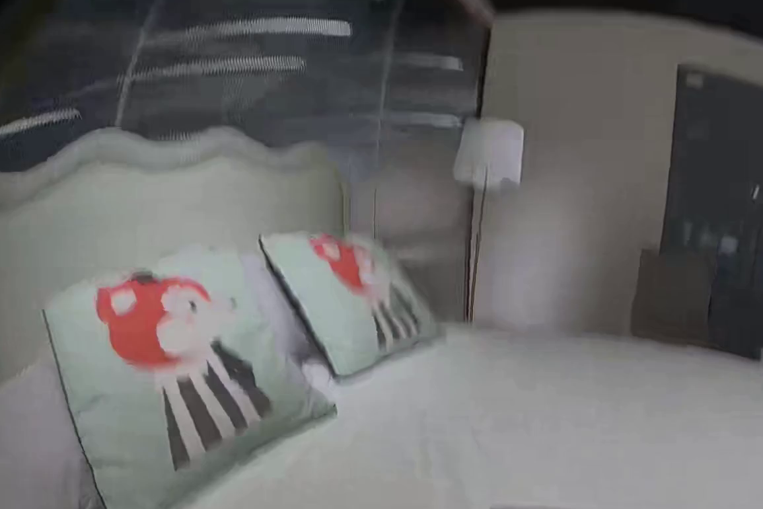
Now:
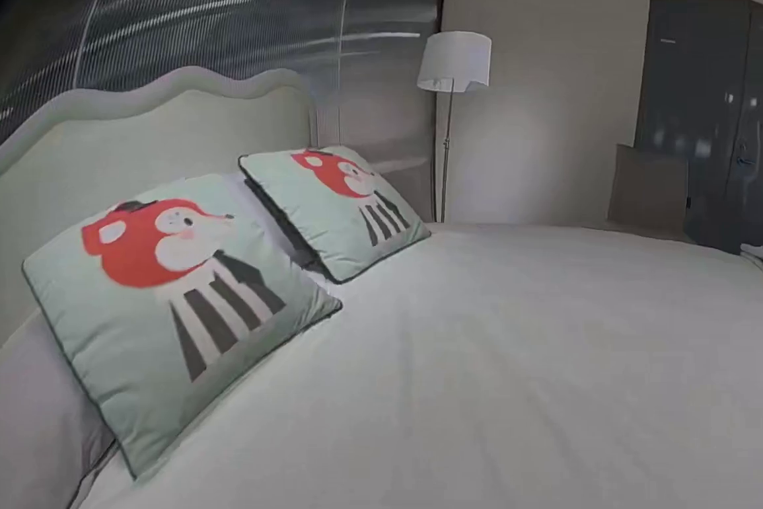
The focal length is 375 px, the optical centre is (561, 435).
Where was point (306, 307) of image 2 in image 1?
[296, 410]
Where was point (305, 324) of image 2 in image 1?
[292, 427]
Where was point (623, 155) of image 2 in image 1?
[647, 259]
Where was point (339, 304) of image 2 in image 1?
[332, 408]
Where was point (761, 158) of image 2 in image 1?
out of view
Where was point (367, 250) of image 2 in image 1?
[373, 350]
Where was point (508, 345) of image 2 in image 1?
[478, 480]
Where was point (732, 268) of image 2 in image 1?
[746, 380]
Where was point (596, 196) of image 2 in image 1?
[619, 302]
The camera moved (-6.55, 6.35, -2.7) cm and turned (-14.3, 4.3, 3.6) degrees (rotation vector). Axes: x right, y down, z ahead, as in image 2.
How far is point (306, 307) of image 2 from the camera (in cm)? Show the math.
Match in image 1: (296, 410)
Lens distortion: too large to triangulate
Depth ≈ 45.6 cm
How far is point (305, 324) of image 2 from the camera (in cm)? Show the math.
Match in image 1: (292, 427)
Lens distortion: too large to triangulate
Depth ≈ 46.3 cm
